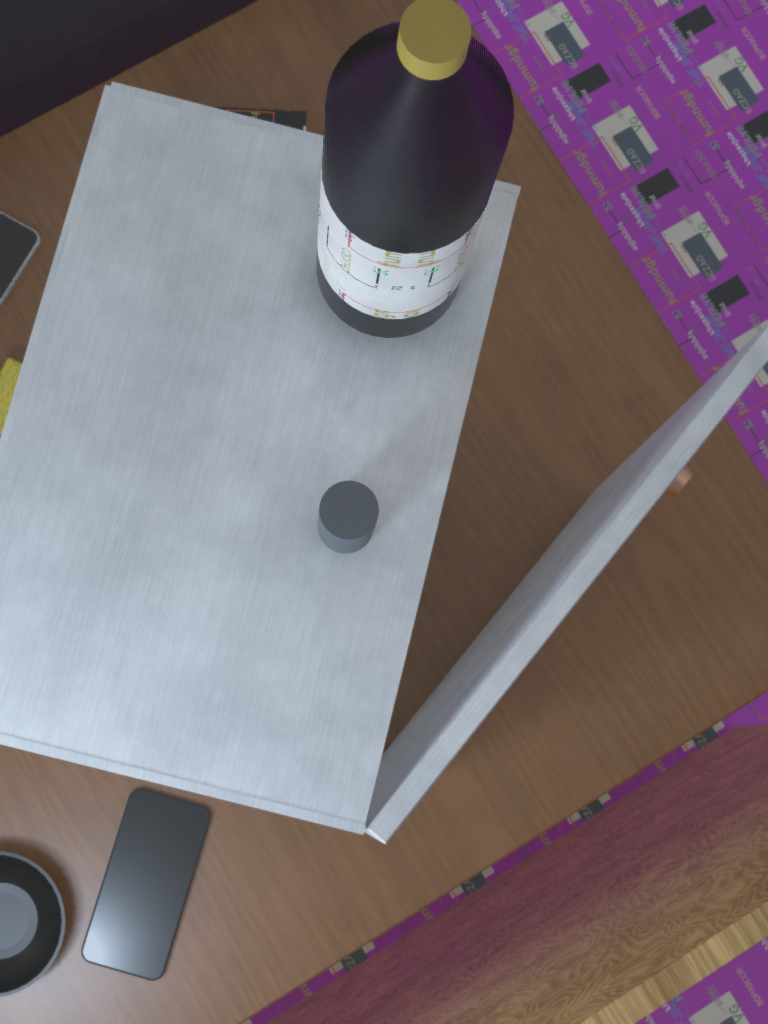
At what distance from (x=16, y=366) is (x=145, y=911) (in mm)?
518

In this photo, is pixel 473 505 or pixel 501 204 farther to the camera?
pixel 473 505

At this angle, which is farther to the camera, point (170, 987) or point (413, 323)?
point (170, 987)

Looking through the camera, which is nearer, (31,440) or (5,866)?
(31,440)

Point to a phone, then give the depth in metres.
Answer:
[146,884], 1.458 metres

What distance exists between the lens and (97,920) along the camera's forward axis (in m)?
1.45

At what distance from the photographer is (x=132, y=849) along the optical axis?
57.56 inches

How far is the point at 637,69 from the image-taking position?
7.677 feet

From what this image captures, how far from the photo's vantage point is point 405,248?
31.73 inches

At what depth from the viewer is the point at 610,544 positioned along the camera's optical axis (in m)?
0.95

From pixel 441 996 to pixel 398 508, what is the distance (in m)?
0.75

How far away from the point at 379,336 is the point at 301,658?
198mm

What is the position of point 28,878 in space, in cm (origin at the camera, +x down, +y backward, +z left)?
(33.0, -144.6, 32.0)

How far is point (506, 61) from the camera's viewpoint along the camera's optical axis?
91.73 inches

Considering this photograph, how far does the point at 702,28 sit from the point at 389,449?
1623 millimetres

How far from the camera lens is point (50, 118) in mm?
1584

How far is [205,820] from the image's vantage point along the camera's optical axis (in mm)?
1470

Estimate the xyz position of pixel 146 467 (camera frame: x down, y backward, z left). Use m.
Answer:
(-0.026, -0.944, 0.140)
